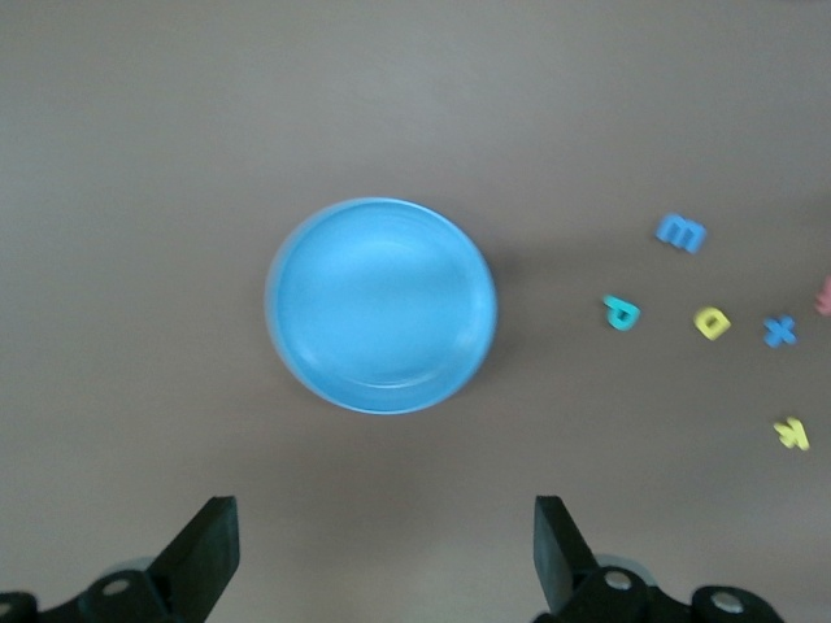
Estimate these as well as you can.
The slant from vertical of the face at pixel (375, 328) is 88°.
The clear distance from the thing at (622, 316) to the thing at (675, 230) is 6cm.
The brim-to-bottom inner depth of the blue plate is 2cm.
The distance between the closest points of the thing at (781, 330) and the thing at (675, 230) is 10cm.
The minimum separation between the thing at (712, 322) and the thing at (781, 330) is 3cm.
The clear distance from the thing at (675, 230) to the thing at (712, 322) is 5cm.
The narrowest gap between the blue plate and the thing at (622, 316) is 10cm.
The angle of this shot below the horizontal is 75°.
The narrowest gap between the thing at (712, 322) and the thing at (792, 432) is 12cm.
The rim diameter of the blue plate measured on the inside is 19cm.
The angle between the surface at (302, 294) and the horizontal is 22°.
